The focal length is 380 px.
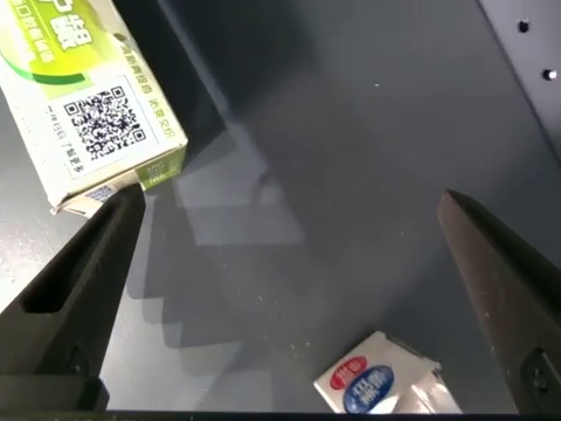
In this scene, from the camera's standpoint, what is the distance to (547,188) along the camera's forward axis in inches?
7.67

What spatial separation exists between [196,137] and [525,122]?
0.159 m

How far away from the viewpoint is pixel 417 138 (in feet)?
0.580

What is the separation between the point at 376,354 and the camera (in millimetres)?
159

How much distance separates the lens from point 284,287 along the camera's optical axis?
161mm

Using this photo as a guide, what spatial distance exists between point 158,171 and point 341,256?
88 mm

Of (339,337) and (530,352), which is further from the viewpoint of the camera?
(339,337)

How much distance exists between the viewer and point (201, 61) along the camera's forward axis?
0.152 m

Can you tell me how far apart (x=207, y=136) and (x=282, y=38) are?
5.3cm

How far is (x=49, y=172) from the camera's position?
0.295 ft

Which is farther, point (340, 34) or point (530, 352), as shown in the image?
point (340, 34)

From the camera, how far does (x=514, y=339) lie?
3.42 inches

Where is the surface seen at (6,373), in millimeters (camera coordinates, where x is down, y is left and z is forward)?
(27, 45, 61)

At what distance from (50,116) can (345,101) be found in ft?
0.385

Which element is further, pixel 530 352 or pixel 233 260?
pixel 233 260

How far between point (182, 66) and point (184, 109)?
0.68 inches

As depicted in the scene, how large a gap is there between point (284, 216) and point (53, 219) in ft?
0.292

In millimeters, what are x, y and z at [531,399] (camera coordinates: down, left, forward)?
(39, -52, 81)

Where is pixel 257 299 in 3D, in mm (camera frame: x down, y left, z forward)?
(37, 10, 158)

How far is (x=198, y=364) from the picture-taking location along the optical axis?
6.02 inches

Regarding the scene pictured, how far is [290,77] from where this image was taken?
0.530 ft
